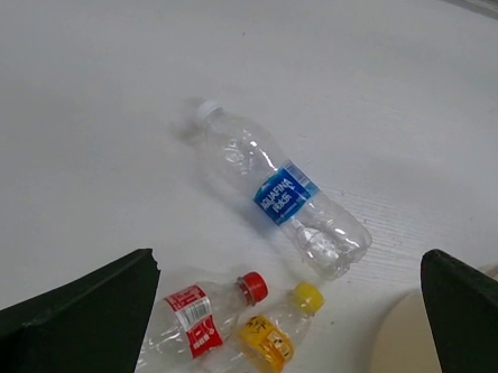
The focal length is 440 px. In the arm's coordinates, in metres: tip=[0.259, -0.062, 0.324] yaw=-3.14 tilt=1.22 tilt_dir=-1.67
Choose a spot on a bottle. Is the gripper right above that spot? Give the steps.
Bottle: pixel (240, 152)
Going straight down, the gripper lands at: (219, 317)
Gap right in the image: about 0.014 m
Gap up in the image: about 0.178 m
Image right, in the arm's axes = (cos(yaw), sin(yaw)) = (cos(-3.14), sin(-3.14)) = (-1.000, -0.002)
Image up, in the arm's axes = (-sin(yaw), cos(yaw)) = (0.002, -1.000)
Move = gap right * image right + gap up * image up = 0.014 * (-1.000, -0.002) + 0.178 * (0.002, -1.000) = (-0.014, -0.178) m
New position = tip + move = (0.259, -0.062) + (-0.014, -0.178) = (0.245, -0.240) m
Length of the move = sqrt((-0.014)^2 + (-0.178)^2) = 0.179 m
Lined up (within 0.02 m)? 0.179 >= 0.02, so no
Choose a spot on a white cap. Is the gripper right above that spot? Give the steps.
White cap: pixel (210, 105)
Going straight down, the gripper lands at: (219, 317)
Gap right in the image: about -0.023 m
Gap up in the image: about 0.213 m
Image right, in the arm's axes = (cos(yaw), sin(yaw)) = (cos(-3.14), sin(-3.14)) = (-1.000, -0.002)
Image up, in the arm's axes = (-sin(yaw), cos(yaw)) = (0.002, -1.000)
Move = gap right * image right + gap up * image up = -0.023 * (-1.000, -0.002) + 0.213 * (0.002, -1.000) = (0.023, -0.213) m
New position = tip + move = (0.259, -0.062) + (0.023, -0.213) = (0.282, -0.275) m
Length of the move = sqrt(0.023^2 + (-0.213)^2) = 0.214 m
Lined up (within 0.02 m)? 0.214 >= 0.02, so no
